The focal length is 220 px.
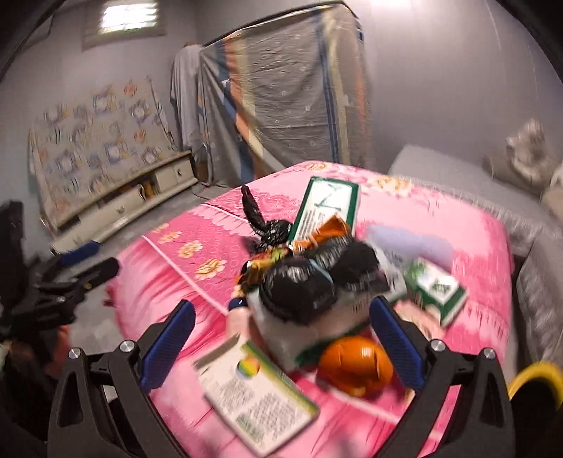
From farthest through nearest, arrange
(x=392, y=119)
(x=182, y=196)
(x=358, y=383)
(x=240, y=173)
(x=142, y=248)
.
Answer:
(x=182, y=196), (x=240, y=173), (x=392, y=119), (x=142, y=248), (x=358, y=383)

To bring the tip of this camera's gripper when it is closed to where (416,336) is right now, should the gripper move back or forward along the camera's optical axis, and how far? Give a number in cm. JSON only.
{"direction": "back", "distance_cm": 5.9}

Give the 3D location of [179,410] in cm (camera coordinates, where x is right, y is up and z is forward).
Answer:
(-11.2, -18.6, 16.0)

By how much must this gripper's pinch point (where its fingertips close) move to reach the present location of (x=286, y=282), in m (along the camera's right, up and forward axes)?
(0.003, 0.002, 0.043)

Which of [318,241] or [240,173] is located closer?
[318,241]

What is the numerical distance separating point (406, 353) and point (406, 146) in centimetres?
194.2

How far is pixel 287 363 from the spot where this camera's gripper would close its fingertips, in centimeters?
9.9

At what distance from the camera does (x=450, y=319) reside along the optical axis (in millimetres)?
182

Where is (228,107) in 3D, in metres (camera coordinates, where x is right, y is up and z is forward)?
(-0.500, 1.223, 1.698)

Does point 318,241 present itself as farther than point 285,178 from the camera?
No

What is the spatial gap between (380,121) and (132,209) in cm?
256.8

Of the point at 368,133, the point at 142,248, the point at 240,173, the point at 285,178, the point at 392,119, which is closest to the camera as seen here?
the point at 142,248

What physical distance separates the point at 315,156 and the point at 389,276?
149.2 centimetres

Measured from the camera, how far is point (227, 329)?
9.17 inches

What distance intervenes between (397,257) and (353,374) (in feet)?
0.61

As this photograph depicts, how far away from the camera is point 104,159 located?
5.005ft

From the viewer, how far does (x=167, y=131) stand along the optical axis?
81.80 inches

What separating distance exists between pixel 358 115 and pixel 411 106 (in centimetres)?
65.7

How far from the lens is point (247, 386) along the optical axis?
0.16 metres

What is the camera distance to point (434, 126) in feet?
4.26

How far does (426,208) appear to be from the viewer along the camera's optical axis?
0.43 m

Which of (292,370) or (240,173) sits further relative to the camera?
(240,173)

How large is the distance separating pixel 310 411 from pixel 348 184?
325mm

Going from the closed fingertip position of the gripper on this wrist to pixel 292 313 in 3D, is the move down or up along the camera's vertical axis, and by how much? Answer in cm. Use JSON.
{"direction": "down", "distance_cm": 2.3}

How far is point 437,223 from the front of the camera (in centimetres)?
37.5

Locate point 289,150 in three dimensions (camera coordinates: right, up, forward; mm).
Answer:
(57, 716, 1631)

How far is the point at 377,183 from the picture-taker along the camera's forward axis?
1.837 feet
